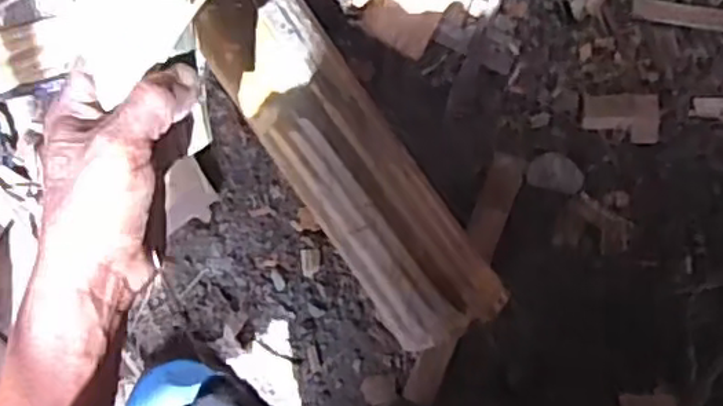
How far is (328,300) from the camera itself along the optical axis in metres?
0.594

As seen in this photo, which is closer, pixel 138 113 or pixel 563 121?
pixel 138 113

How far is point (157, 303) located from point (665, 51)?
1.308 feet

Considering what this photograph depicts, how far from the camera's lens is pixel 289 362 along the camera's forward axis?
603 millimetres

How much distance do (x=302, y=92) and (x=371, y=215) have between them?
0.281ft

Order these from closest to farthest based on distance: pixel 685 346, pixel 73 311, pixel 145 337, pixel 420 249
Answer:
pixel 73 311
pixel 420 249
pixel 685 346
pixel 145 337

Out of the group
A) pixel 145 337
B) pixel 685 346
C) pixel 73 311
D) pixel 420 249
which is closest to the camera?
pixel 73 311

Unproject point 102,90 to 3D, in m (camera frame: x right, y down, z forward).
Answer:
(-0.122, -0.052, 0.385)

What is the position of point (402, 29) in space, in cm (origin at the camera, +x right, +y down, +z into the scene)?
(2.6, -11.3, 55.2)

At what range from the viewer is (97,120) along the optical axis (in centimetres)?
38.5

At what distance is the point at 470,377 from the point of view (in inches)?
22.81

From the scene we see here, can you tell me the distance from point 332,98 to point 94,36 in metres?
0.171

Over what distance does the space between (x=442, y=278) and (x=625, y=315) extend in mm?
141

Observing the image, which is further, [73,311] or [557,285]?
[557,285]

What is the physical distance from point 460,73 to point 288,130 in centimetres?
12.6

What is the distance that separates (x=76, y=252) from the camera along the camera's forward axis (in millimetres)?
363

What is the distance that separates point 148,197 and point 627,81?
336 mm

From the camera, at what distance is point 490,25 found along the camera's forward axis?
0.555m

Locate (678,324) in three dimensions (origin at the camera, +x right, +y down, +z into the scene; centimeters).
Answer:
(20.8, 8.1, 55.5)

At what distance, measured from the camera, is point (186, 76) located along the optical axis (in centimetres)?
38.8

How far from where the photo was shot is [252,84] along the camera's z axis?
51.6cm

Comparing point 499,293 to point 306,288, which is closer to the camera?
point 499,293

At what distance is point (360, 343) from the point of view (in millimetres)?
593
